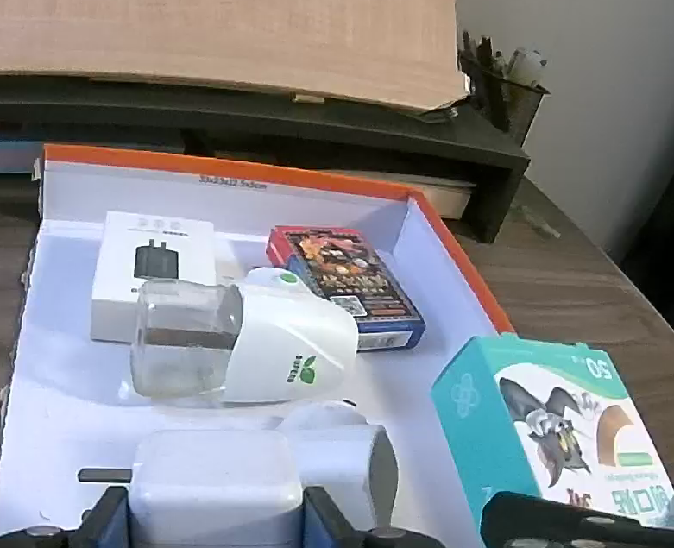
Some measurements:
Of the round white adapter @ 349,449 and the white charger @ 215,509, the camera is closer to the white charger.
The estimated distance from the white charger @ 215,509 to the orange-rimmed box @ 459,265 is 24.6 cm.
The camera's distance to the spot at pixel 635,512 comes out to 17.4 cm.
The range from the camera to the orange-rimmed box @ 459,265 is 35.0 cm.
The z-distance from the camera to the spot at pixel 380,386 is 31.3 cm.
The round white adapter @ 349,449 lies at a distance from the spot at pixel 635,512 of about 9.3 cm.
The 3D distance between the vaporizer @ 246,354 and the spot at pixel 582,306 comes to 30.7 cm.
